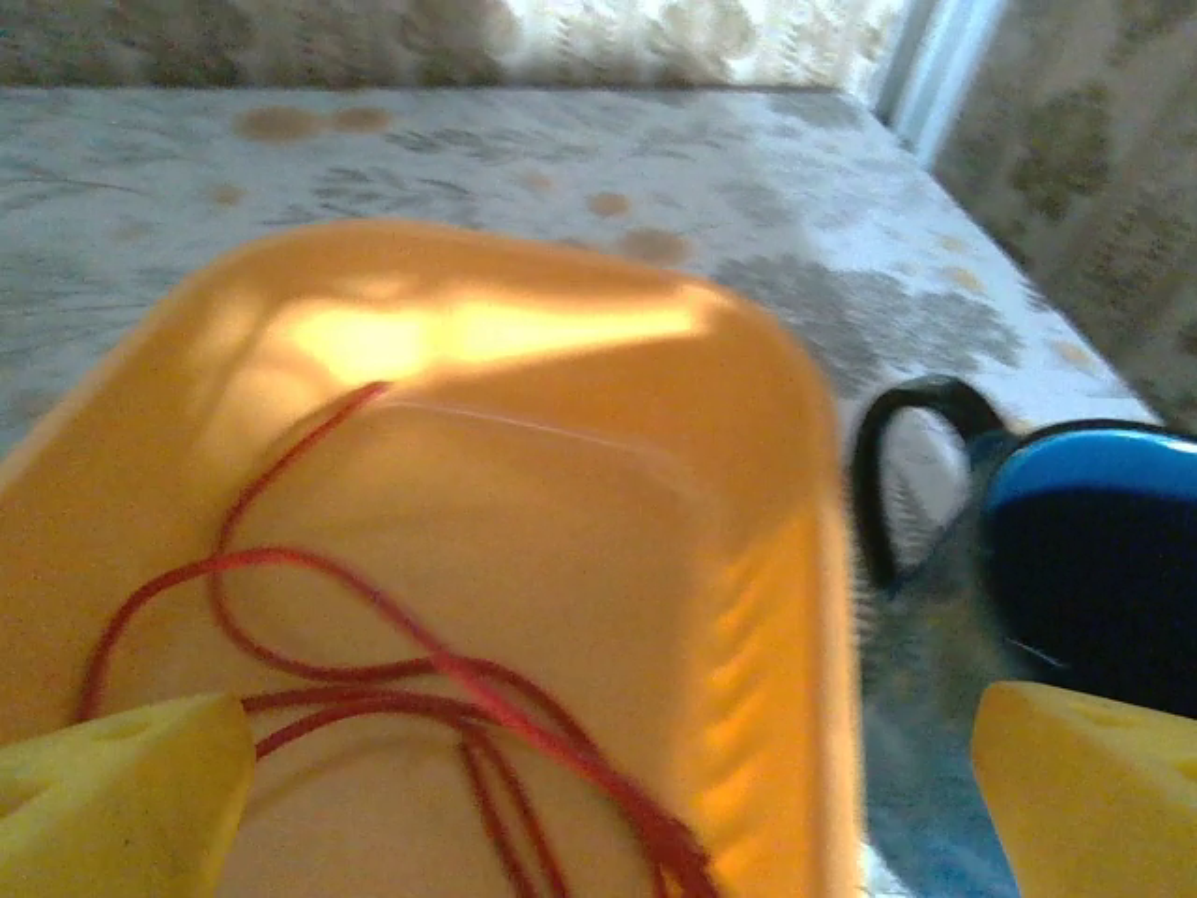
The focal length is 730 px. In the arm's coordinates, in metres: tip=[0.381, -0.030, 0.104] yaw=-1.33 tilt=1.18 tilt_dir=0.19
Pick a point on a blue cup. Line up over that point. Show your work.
Blue cup: pixel (1095, 506)
Spot straight below the gripper: (574, 878)
Offset right in the picture ≈ 0.110 m
Offset up in the picture ≈ 0.059 m
Picture right, in the arm's axes = (cos(yaw), sin(yaw)) = (cos(-1.33), sin(-1.33)) = (0.238, -0.971)
Picture up, in the arm's axes = (-sin(yaw), cos(yaw)) = (0.971, 0.238)
Move = offset right * picture right + offset up * picture up = 0.110 * (0.238, -0.971) + 0.059 * (0.971, 0.238) = (0.083, -0.093) m
New position = tip + move = (0.381, -0.030) + (0.083, -0.093) = (0.464, -0.123) m
Length of the move = sqrt(0.083^2 + (-0.093)^2) = 0.125 m
Lined up already (within 0.02 m)? 0.125 >= 0.02, so no
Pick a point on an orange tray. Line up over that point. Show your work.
Orange tray: pixel (562, 318)
Spot straight below the gripper: (574, 878)
Offset right in the picture ≈ -0.007 m
Offset up in the picture ≈ 0.132 m
Picture right, in the arm's axes = (cos(yaw), sin(yaw)) = (cos(-1.33), sin(-1.33)) = (0.238, -0.971)
Picture up, in the arm's axes = (-sin(yaw), cos(yaw)) = (0.971, 0.238)
Move = offset right * picture right + offset up * picture up = -0.007 * (0.238, -0.971) + 0.132 * (0.971, 0.238) = (0.127, 0.038) m
New position = tip + move = (0.381, -0.030) + (0.127, 0.038) = (0.508, 0.008) m
Length of the move = sqrt(0.127^2 + 0.038^2) = 0.133 m
Lined up already (within 0.02 m)? 0.133 >= 0.02, so no
